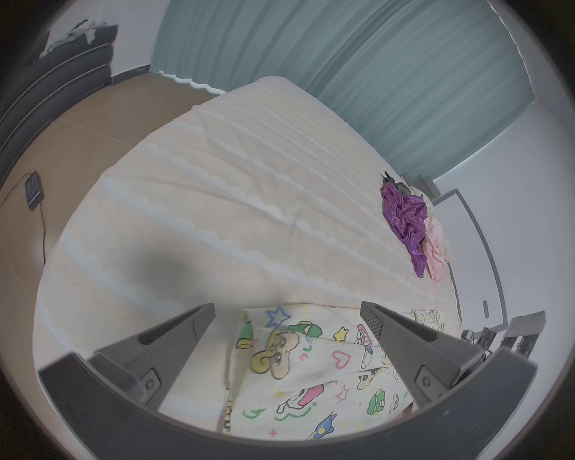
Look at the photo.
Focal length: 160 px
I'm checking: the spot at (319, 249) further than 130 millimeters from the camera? Yes.
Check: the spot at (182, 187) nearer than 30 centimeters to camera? Yes.
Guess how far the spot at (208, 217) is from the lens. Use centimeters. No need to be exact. I'd say 16 centimeters.
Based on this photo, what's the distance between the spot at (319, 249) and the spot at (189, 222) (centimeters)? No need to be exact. Roughly 17 centimeters in a straight line.
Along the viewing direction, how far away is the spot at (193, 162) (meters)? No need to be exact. Its depth is about 0.18 meters.
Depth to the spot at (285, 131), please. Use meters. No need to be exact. The camera is 0.36 meters from the spot at (285, 131).
